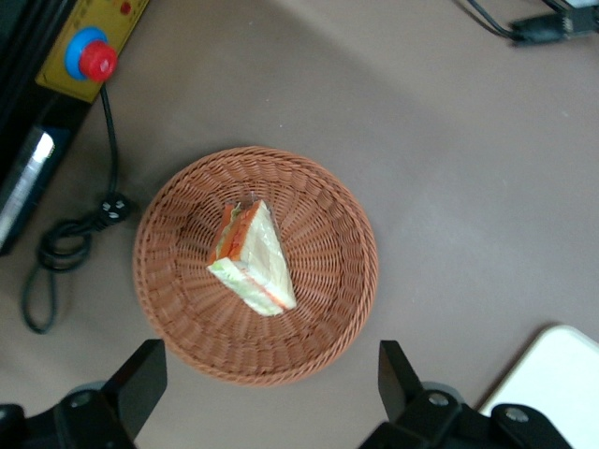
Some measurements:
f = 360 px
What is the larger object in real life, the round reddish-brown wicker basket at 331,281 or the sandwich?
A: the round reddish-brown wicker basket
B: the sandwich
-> A
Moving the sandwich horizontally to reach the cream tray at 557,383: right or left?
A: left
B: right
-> B
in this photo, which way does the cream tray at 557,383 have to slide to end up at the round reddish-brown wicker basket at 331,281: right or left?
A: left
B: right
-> A
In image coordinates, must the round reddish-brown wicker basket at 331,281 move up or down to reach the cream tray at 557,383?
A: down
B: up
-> A
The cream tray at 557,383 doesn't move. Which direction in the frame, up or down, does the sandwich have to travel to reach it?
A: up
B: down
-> B
